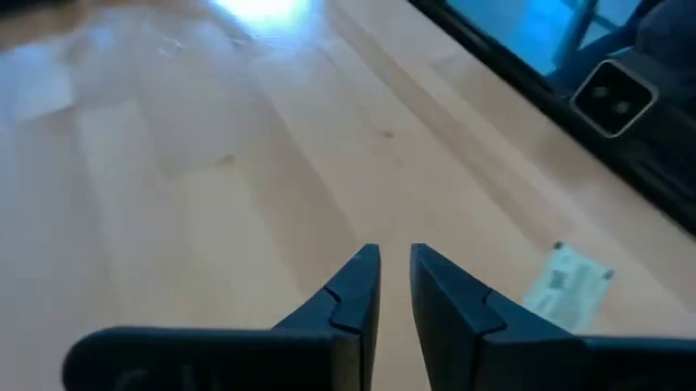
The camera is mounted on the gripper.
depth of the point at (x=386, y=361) 18.7 cm
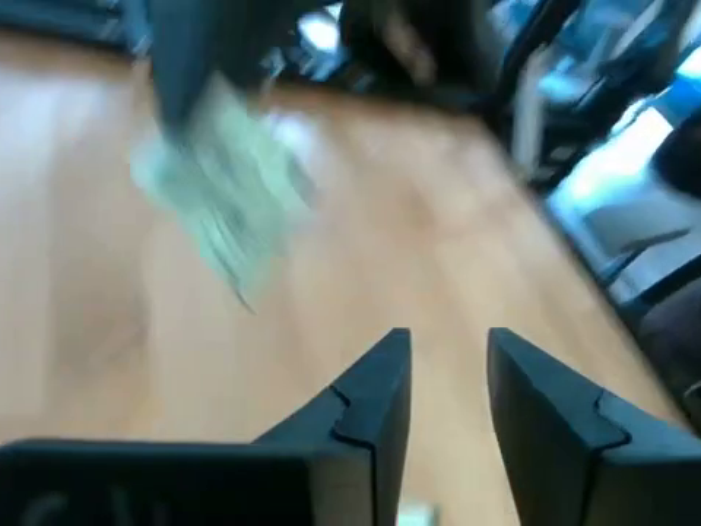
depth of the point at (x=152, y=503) 3.6 cm
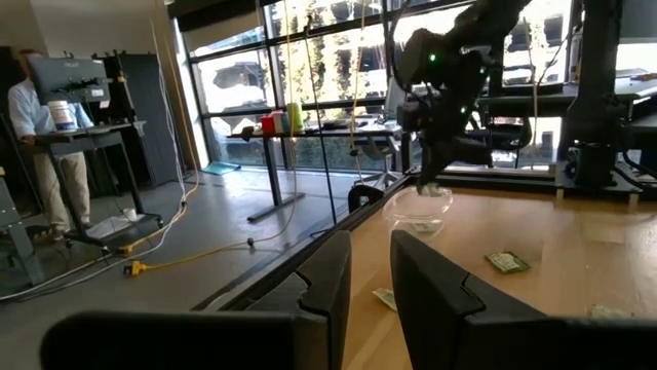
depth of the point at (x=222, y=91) 425.7 cm
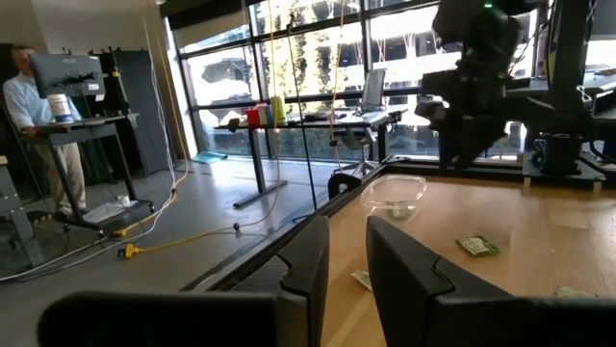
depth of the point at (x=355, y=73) 320.8 cm
